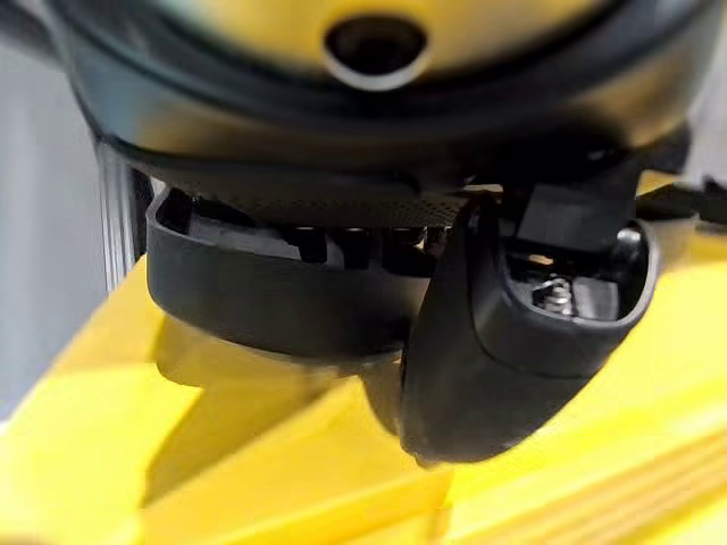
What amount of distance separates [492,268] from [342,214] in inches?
1.43

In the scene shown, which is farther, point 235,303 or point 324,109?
point 235,303

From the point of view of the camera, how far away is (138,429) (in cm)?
11.3

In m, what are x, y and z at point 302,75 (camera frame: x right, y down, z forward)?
(-0.010, -0.028, 0.045)

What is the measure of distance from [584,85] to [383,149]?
28 mm

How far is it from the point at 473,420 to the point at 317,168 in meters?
0.055

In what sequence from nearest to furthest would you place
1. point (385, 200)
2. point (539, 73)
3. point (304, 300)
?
point (539, 73)
point (385, 200)
point (304, 300)

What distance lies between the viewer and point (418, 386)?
2.90 inches

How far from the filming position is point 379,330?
99mm

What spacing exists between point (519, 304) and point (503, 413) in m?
0.024

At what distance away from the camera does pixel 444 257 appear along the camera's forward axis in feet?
0.216

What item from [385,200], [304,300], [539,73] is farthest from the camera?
[304,300]

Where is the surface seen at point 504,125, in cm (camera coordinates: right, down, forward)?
(1.8, -2.4, 5.0)

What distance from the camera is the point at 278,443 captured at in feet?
0.351

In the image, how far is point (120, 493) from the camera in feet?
0.332

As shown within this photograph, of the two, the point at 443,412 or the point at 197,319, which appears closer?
the point at 443,412

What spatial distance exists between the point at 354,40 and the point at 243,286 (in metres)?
0.074

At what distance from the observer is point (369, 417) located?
0.108 m

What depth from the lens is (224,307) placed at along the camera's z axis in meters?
0.100

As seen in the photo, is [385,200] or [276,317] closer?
[385,200]

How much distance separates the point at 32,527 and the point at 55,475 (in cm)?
1.4

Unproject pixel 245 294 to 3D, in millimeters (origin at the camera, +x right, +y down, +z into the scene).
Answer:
(-39, 2, 99)

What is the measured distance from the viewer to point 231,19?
0.132ft
